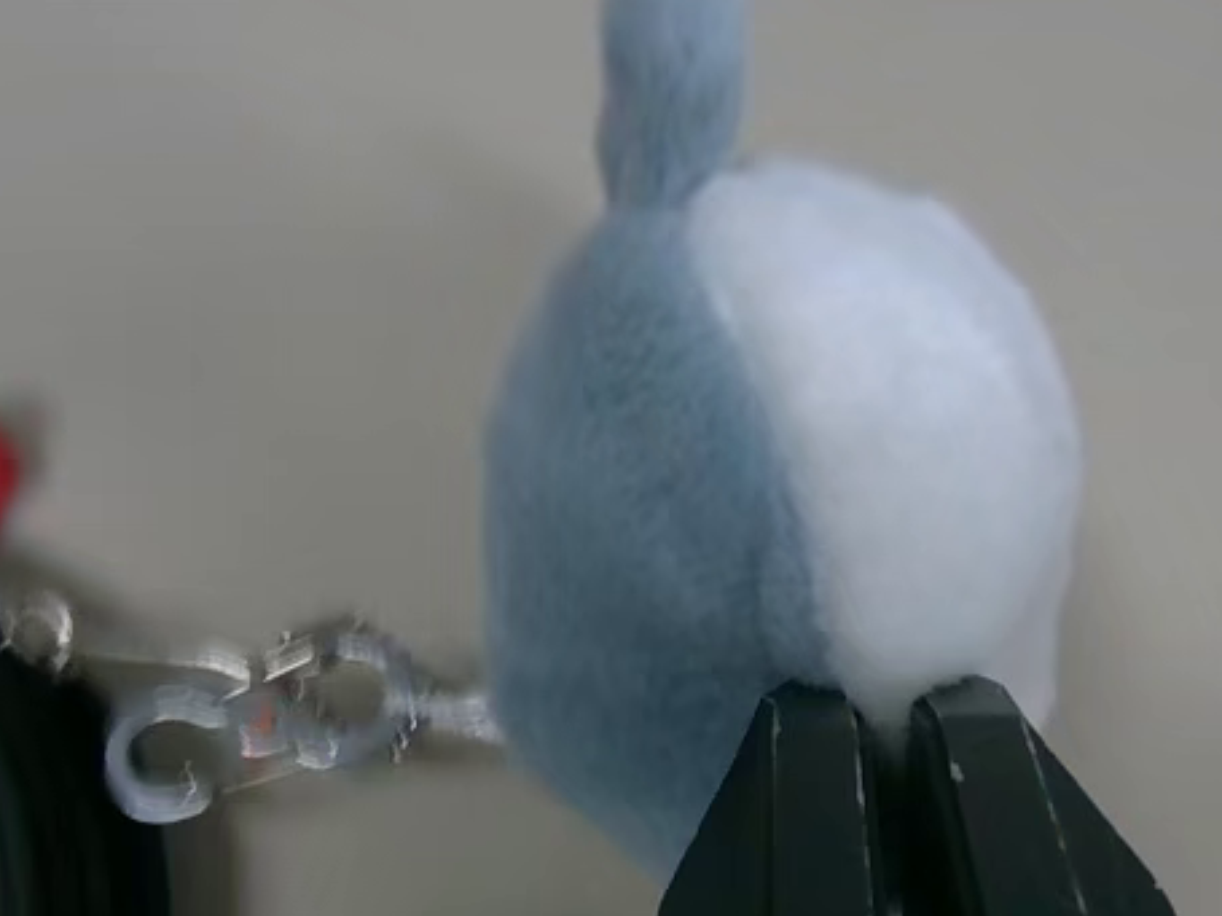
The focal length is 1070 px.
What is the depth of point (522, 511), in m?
0.10
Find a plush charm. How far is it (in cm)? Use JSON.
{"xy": [766, 525], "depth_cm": 8.7}
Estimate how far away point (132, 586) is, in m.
0.15
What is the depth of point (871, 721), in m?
0.09
